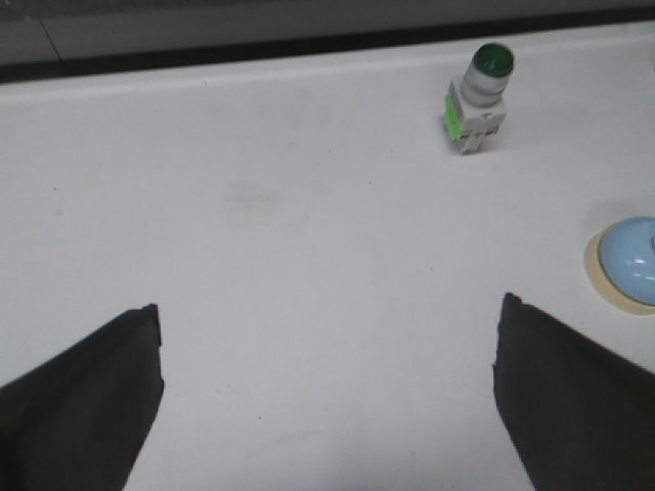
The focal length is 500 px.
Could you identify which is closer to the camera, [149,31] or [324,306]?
[324,306]

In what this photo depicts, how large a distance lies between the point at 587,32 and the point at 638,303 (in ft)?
0.834

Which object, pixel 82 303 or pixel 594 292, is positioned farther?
pixel 594 292

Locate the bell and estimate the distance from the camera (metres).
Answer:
[626,264], 0.317 metres

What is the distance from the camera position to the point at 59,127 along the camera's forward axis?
368mm

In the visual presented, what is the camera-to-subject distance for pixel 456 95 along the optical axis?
0.348 meters

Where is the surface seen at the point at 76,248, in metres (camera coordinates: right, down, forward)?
(-0.163, 0.016, 0.327)

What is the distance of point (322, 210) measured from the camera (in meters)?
0.354

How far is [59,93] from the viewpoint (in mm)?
381

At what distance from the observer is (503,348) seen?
10.2 cm

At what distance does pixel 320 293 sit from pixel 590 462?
0.255 m

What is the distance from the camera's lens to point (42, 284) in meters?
0.314

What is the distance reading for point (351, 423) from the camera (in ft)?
0.950

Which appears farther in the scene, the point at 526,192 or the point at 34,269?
the point at 526,192

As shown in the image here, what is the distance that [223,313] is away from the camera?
31.4 centimetres

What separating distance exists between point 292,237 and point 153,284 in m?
0.094

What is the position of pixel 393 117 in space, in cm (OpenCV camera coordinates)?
(5.1, -8.3, 39.5)

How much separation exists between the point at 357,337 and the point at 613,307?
0.559 feet
